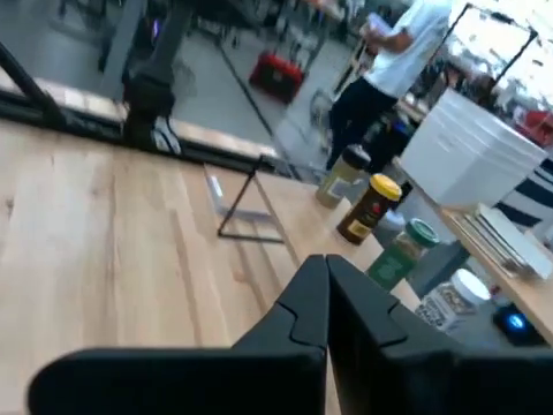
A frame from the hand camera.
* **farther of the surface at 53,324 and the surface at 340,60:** The surface at 340,60.
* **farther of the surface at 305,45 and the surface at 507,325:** The surface at 305,45.
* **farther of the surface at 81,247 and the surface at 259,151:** The surface at 259,151.
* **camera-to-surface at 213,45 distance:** 15.5 feet.
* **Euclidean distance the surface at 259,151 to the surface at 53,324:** 2.3 feet.
